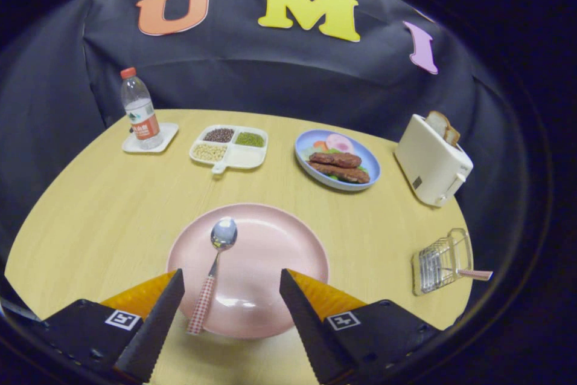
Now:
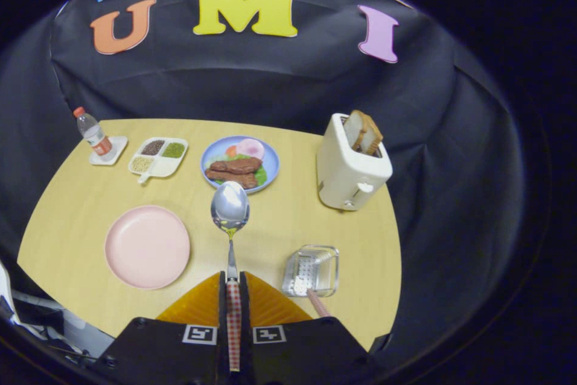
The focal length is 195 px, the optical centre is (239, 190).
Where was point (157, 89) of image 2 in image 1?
[209, 78]
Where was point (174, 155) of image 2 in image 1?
[254, 144]
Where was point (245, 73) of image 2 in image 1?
[313, 70]
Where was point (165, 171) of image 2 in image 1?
[246, 161]
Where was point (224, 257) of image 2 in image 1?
[357, 267]
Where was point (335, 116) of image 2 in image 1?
[415, 116]
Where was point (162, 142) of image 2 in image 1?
[231, 131]
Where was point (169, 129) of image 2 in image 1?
[231, 119]
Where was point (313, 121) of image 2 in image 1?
[371, 126]
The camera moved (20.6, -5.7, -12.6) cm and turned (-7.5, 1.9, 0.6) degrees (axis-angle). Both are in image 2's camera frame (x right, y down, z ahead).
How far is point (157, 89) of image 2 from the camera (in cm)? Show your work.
In image 1: (209, 78)
Lens distortion: too large to triangulate
Depth ≈ 64.4 cm
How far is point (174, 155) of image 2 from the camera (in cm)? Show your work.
In image 1: (254, 144)
Lens distortion: too large to triangulate
Depth ≈ 53.4 cm
